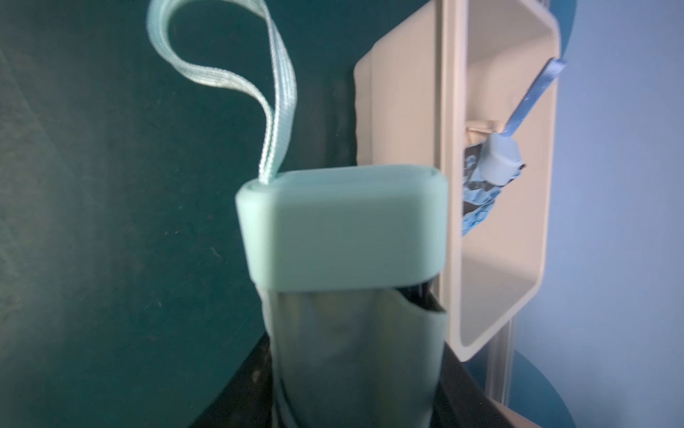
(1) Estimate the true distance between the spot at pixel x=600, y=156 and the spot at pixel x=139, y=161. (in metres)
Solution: About 0.56 metres apart.
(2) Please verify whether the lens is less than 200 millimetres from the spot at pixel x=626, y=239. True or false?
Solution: false
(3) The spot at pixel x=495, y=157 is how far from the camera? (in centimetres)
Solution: Depth: 23 centimetres.
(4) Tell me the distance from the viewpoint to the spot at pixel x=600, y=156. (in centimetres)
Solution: 35 centimetres.
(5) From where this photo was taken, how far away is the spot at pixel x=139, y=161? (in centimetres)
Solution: 18 centimetres or so.
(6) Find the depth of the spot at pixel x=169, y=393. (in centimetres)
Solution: Roughly 20 centimetres.
